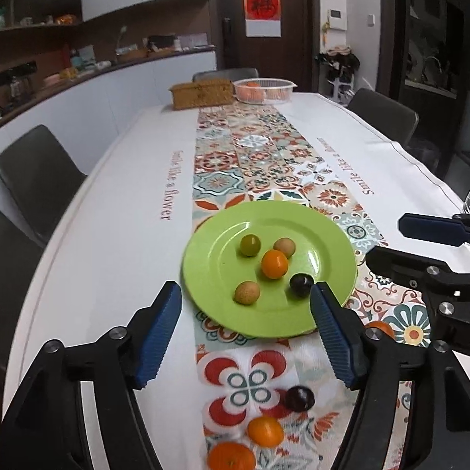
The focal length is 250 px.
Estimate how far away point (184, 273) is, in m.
0.28
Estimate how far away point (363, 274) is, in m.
0.29
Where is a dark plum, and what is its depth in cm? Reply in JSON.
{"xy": [302, 285], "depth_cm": 26.1}
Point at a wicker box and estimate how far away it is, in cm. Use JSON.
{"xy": [202, 93], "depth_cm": 88.3}
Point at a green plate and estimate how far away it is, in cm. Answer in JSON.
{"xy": [209, 271], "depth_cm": 29.8}
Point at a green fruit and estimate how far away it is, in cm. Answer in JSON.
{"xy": [250, 245], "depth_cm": 31.3}
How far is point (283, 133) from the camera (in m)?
0.66
